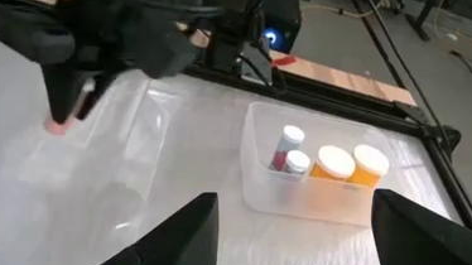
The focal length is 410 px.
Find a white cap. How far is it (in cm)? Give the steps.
Pixel: (336, 162)
Endpoints: (321, 148), (351, 174)
Size in pixels = √((351 − 321)² + (174 − 148)²) = 40 px
True size ≈ 4.4 cm
Distance from the camera = focal length × true size / size in pixels = 410 × 4.4 / 40 = 45.1 cm
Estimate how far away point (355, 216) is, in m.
0.470
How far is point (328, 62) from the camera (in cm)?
293.5
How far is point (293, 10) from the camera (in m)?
2.136
